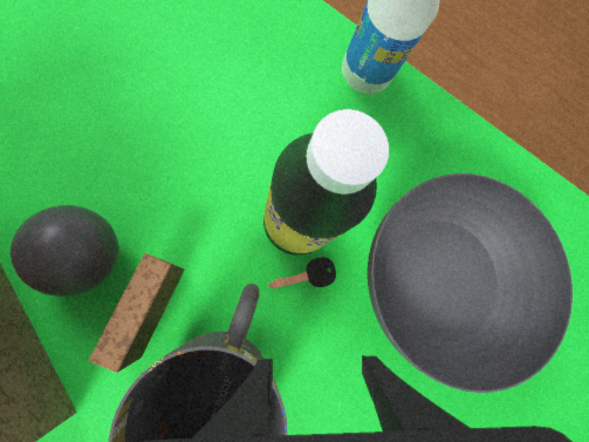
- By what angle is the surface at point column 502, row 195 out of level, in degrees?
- 79°
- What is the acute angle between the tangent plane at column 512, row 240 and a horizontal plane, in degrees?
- 51°
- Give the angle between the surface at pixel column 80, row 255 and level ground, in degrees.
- 38°
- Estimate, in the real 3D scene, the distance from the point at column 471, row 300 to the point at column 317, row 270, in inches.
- 5 inches
